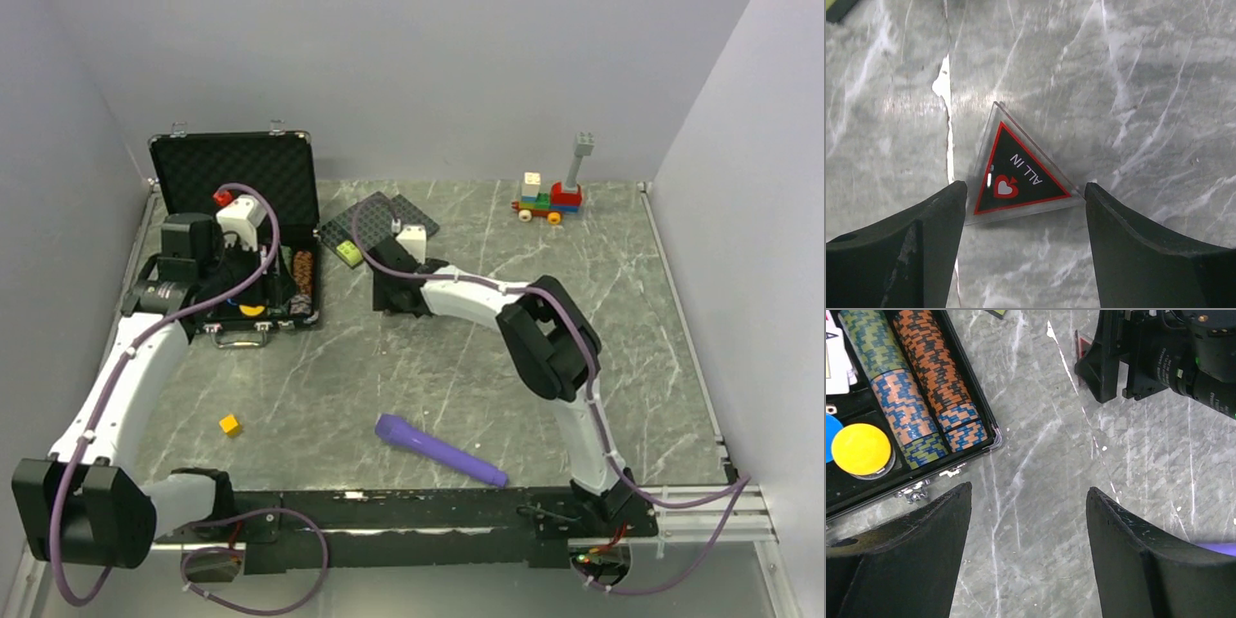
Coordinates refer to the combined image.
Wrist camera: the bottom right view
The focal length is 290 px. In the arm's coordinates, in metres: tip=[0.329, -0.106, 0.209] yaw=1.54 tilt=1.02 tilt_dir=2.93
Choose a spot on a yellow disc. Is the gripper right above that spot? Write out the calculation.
Yellow disc: pixel (860, 448)
Spot straight below the gripper: (987, 490)
Gap right in the image ≈ -0.123 m
Gap up in the image ≈ 0.036 m
Image right, in the arm's axes = (cos(yaw), sin(yaw)) = (cos(1.54), sin(1.54)) = (0.031, 1.000)
Image up, in the arm's axes = (-sin(yaw), cos(yaw)) = (-1.000, 0.031)
Move = gap right * image right + gap up * image up = -0.123 * (0.031, 1.000) + 0.036 * (-1.000, 0.031) = (-0.040, -0.122) m
Goal = tip + move = (0.329, -0.106) + (-0.040, -0.122) = (0.289, -0.228) m
Distance to move = sqrt((-0.040)^2 + (-0.122)^2) = 0.128 m
Lined up (within 0.02 m)? 0.128 >= 0.02, so no
